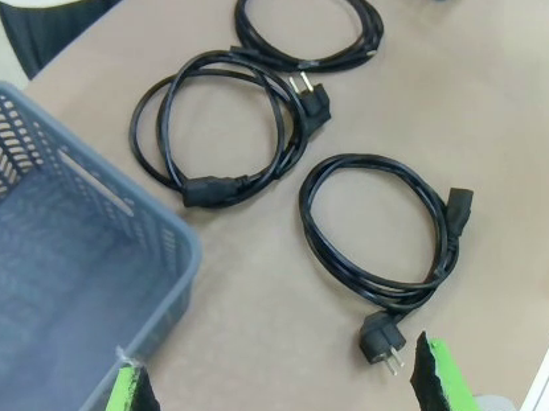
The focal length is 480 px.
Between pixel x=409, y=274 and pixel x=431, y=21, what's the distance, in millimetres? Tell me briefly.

The Euclidean distance from pixel x=409, y=274 to pixel x=431, y=21 measures 332 mm.

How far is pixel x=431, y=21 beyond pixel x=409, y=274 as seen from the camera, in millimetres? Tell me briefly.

Relative to the camera, pixel x=431, y=21 is deeper than pixel x=409, y=274 by 128 mm.

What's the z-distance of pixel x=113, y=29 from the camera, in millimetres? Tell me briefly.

The depth of pixel x=113, y=29 is 495 mm.

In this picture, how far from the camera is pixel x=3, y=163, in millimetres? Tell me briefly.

Relative to the camera, pixel x=3, y=163 sits at a depth of 376 mm.

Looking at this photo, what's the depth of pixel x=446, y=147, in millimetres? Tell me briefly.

The distance between the lens and pixel x=446, y=147 is 486 mm.

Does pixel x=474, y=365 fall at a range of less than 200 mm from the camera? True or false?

false

